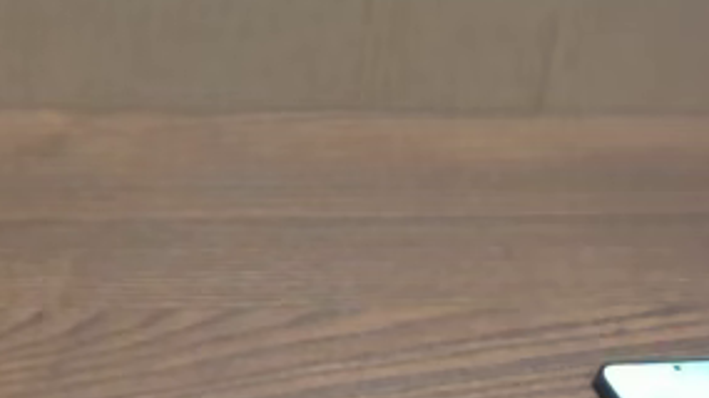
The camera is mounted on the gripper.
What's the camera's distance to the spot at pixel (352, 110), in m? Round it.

0.64 metres

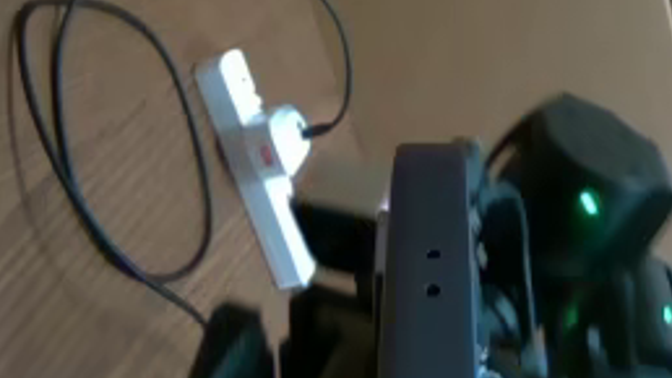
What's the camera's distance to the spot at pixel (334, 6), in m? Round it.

1.07 metres

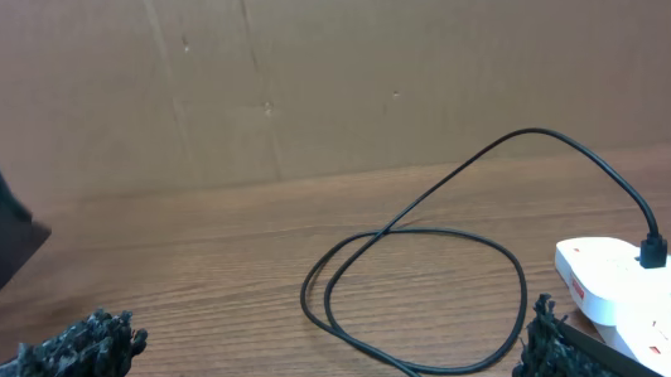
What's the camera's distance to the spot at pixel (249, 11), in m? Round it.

0.56 metres

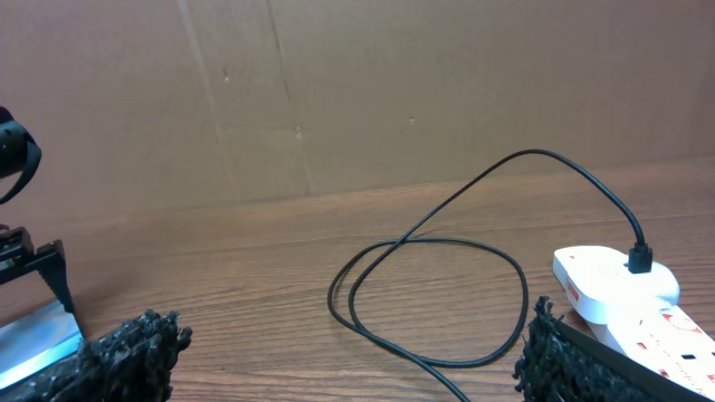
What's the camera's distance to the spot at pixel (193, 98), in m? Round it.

0.61 metres

